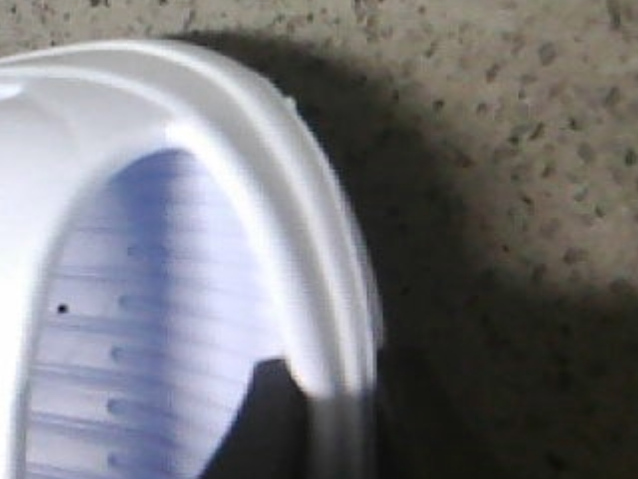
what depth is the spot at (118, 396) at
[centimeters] 15.3
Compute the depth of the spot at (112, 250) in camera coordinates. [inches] 6.0
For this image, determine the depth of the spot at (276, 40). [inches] 6.6
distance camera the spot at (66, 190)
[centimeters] 12.4
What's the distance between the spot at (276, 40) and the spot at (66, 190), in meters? 0.058
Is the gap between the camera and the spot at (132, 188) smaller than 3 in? no
